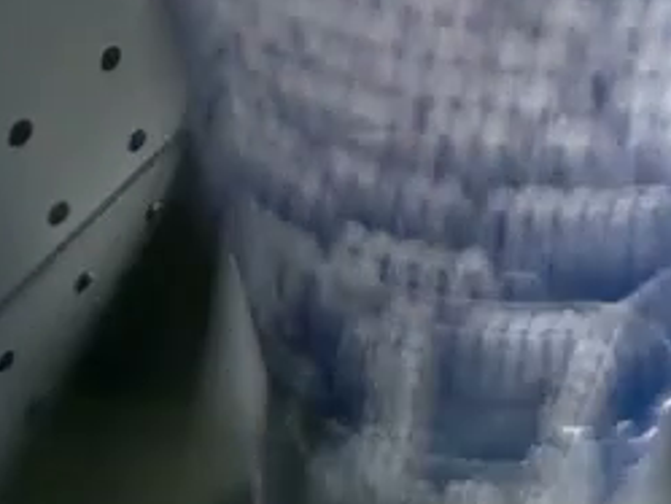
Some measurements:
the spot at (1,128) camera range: 15.8 cm.
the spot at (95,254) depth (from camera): 20.2 cm.
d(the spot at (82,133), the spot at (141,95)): 1.7 cm.
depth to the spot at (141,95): 18.7 cm.
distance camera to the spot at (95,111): 17.7 cm.
